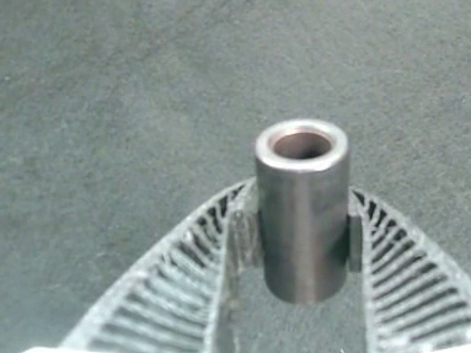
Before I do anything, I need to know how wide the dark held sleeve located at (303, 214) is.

1.8 centimetres

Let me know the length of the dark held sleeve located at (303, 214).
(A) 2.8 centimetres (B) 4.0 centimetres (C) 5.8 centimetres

(B)

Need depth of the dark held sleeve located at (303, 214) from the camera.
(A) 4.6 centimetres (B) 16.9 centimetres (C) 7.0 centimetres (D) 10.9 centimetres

(D)

